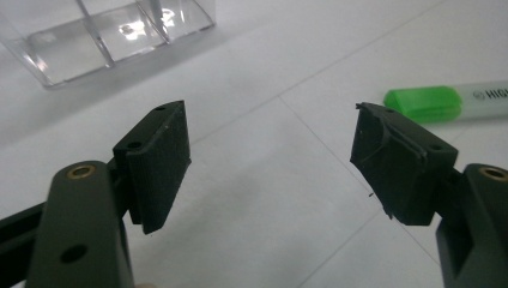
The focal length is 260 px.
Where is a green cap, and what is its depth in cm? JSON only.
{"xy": [429, 105], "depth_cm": 15.7}
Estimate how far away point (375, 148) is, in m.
0.091
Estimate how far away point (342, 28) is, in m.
0.211
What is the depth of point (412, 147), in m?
0.076
